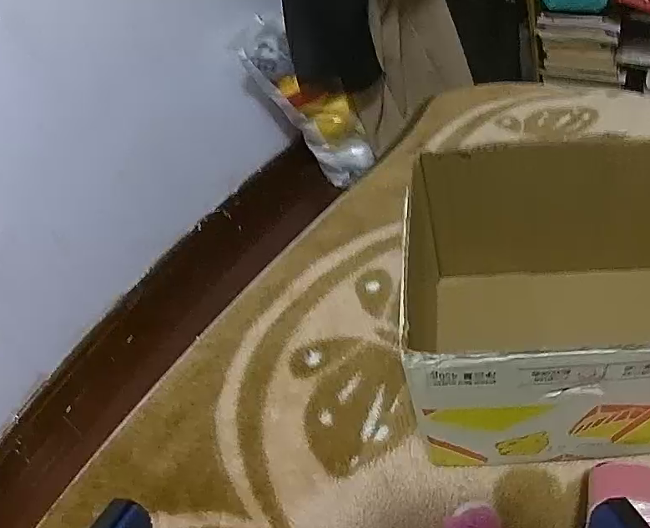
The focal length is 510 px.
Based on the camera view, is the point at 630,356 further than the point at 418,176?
No

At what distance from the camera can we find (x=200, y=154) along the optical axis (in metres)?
1.18

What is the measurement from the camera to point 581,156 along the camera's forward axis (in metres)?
0.27

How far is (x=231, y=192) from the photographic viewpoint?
4.235ft

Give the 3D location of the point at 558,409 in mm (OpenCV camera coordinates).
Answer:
(103, 62, 203)

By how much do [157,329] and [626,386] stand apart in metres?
1.12

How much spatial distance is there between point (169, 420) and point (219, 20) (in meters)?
1.02

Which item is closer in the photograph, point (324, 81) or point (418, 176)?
point (418, 176)

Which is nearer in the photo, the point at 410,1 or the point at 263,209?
the point at 410,1

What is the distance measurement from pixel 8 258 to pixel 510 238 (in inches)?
36.44

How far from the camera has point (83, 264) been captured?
1.01 meters

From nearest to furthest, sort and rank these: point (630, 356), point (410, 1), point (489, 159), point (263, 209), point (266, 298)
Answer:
point (630, 356) < point (489, 159) < point (266, 298) < point (410, 1) < point (263, 209)

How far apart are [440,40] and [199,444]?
1.05 meters

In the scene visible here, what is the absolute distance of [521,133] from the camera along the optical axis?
1.700 ft

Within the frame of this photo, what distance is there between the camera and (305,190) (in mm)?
1427

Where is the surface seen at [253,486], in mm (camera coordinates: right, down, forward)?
(-47, 136, 296)

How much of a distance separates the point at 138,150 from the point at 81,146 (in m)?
0.14

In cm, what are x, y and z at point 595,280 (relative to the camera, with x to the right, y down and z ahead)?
(18.5, 0.6, 32.1)

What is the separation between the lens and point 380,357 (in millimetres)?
342

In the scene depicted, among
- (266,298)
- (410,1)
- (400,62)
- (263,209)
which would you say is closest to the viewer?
(266,298)

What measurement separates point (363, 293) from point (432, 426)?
0.17 metres

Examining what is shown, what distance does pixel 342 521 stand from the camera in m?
0.25

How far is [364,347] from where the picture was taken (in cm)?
35.2
